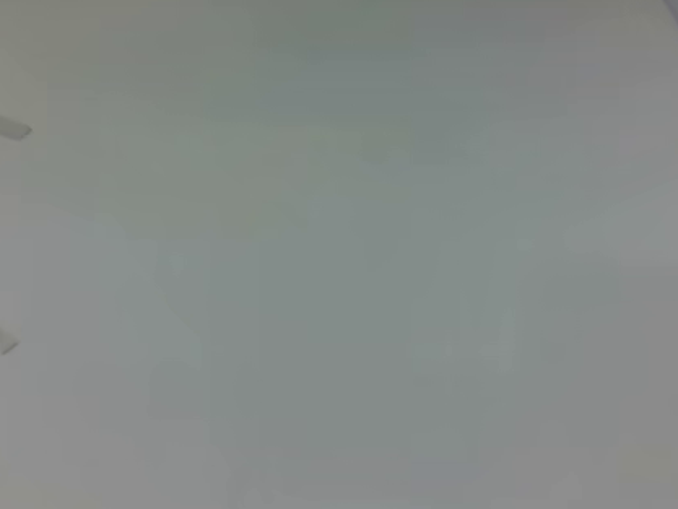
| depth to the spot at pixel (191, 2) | 64 cm |
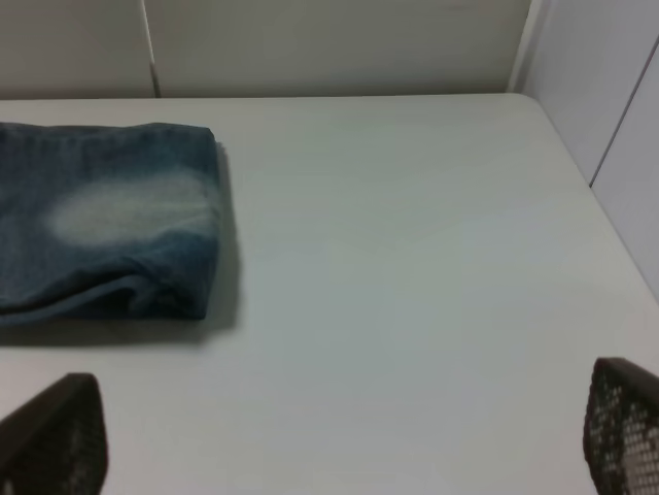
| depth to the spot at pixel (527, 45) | 69 cm |
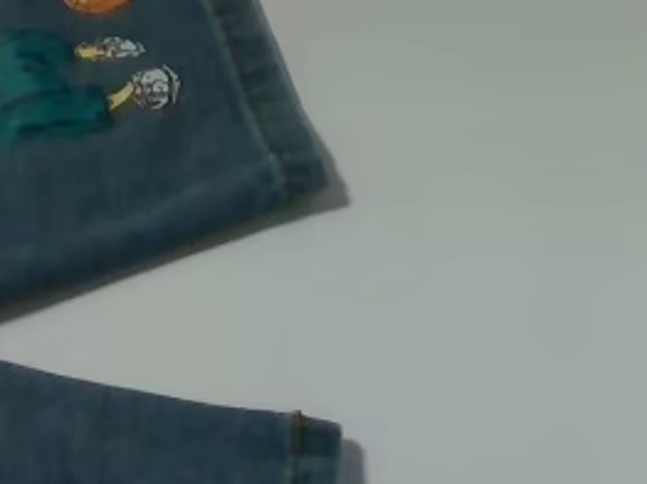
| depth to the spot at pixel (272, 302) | 50 cm |
